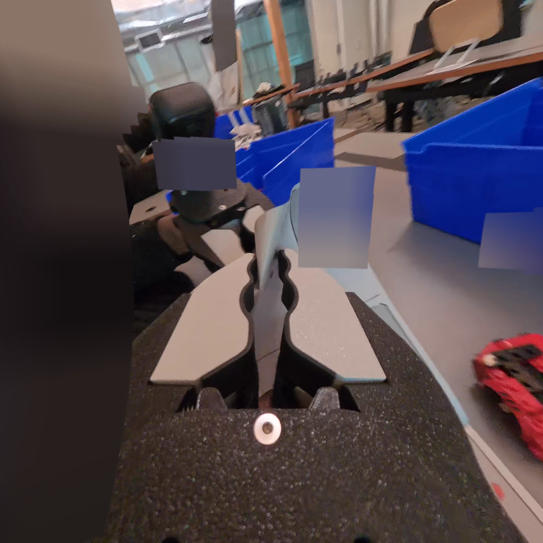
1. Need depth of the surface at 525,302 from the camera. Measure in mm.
The depth is 187 mm.
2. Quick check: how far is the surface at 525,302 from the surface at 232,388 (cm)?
Around 24.8 cm, point to point.
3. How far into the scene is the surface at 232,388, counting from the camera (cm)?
Somewhere near 7.3 cm.
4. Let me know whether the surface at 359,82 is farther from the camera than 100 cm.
Yes
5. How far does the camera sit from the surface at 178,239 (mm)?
It's about 265 mm away.
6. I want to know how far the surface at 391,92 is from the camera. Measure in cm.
It's 175.0 cm away.
